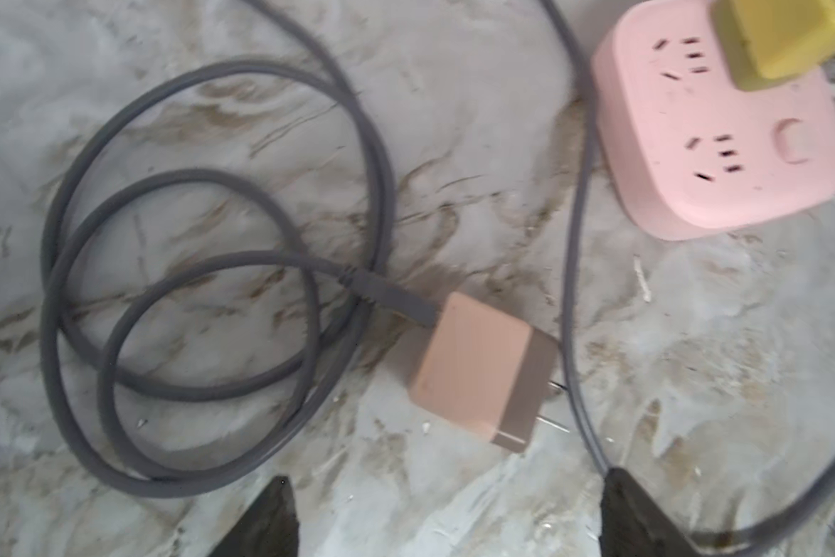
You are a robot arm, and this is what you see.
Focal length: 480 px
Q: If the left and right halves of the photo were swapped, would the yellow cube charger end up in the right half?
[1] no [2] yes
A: 1
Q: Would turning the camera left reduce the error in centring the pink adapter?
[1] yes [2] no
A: 2
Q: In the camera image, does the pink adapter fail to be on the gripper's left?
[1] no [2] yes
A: 2
